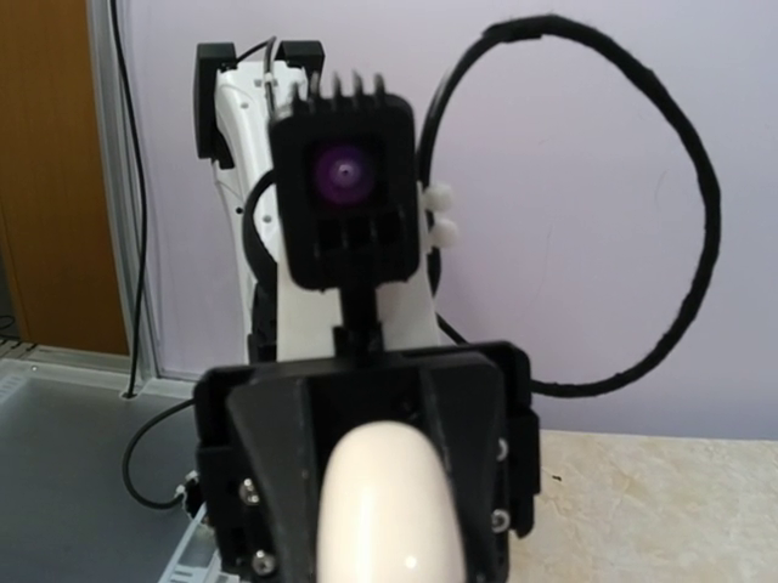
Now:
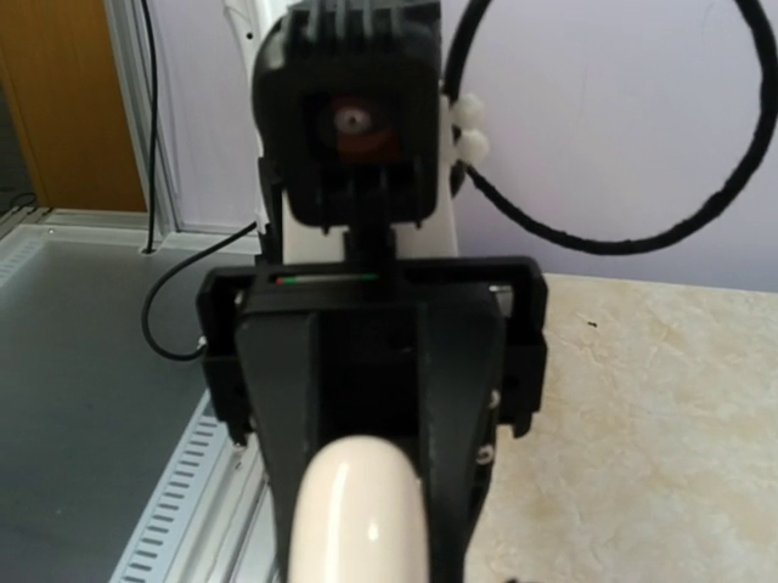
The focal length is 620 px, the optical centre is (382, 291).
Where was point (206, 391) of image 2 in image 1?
[183, 537]
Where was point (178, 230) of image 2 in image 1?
[158, 376]
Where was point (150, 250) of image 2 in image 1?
[130, 395]
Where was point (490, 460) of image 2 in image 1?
moved
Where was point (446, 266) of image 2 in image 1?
moved
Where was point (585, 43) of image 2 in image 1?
[548, 212]
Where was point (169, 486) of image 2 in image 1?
out of view
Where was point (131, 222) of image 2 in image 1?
[114, 365]
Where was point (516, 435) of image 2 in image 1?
moved
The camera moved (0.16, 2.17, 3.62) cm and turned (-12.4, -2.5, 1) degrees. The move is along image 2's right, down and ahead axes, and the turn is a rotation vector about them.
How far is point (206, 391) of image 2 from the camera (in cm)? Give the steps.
Same point in image 1: (183, 537)
Lens distortion: too large to triangulate
Depth ≈ 55.1 cm
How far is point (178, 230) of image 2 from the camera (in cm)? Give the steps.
Same point in image 1: (158, 376)
Lens distortion: too large to triangulate
Depth ≈ 78.6 cm
